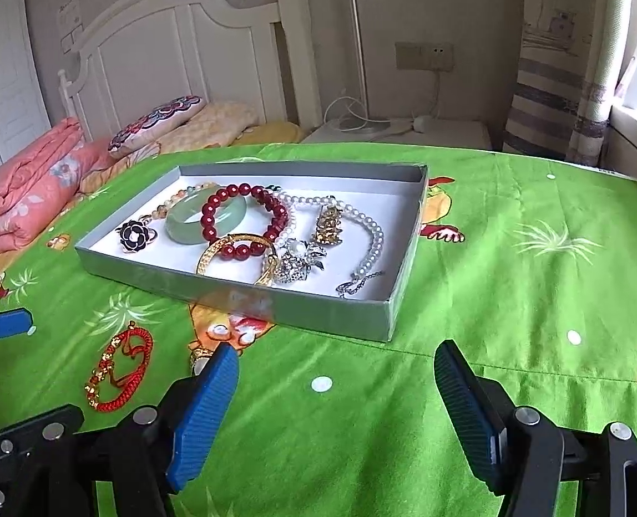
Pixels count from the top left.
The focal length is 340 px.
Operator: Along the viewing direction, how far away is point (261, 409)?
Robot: About 15.9 cm from the camera.
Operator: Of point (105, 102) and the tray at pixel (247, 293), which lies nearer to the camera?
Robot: The tray at pixel (247, 293).
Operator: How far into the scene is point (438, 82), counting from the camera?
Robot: 89.7 cm from the camera.
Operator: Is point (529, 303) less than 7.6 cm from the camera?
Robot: No.
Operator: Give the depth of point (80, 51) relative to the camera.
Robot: Looks like 118.5 cm.
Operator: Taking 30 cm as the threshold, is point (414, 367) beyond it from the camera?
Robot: No.
